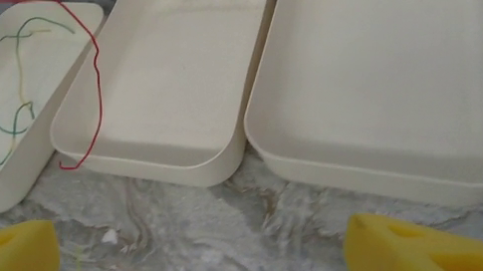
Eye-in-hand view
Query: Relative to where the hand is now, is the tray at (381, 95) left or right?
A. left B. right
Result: B
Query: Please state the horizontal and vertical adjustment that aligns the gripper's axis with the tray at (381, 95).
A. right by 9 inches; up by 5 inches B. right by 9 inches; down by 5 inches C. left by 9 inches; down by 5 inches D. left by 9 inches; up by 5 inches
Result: B
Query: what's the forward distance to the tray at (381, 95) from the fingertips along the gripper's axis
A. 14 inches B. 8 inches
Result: A
